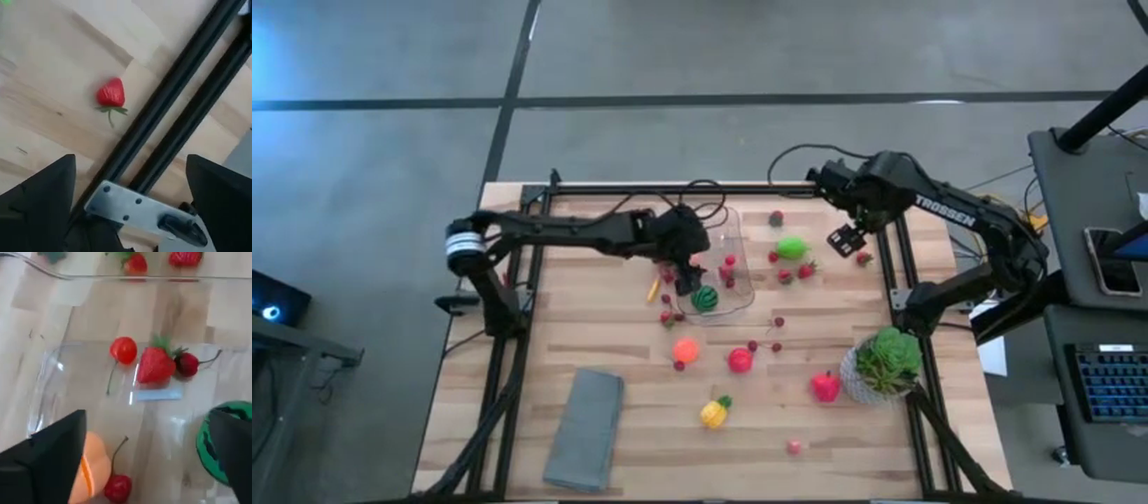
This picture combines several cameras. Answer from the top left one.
1. Does aligning the hand with the lone strawberry at (111, 93) involve moving right?
No
